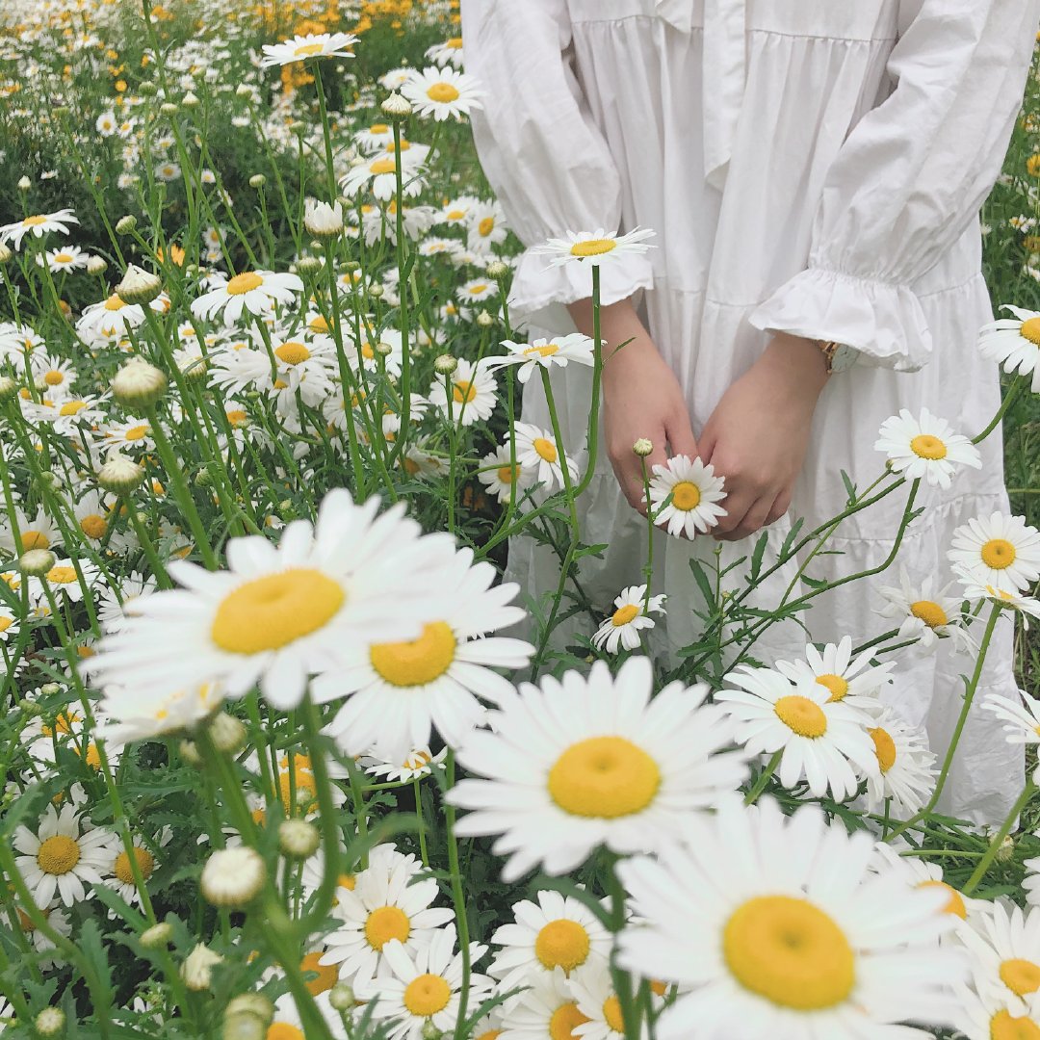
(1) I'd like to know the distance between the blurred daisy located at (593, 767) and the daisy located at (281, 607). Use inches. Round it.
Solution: 3 in
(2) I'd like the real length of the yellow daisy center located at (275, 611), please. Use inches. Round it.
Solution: 1 in
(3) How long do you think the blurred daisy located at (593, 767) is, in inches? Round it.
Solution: 2 in
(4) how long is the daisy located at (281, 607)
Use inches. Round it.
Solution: 3 in
